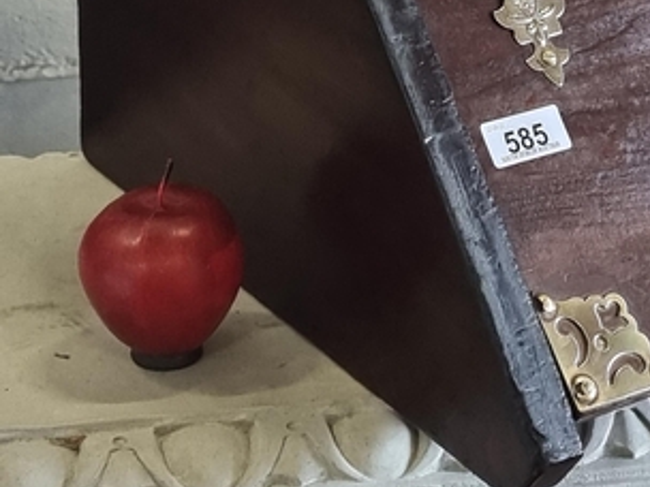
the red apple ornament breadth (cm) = 7.1
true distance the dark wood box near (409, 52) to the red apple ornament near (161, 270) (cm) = 15.1
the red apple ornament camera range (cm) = 118.5
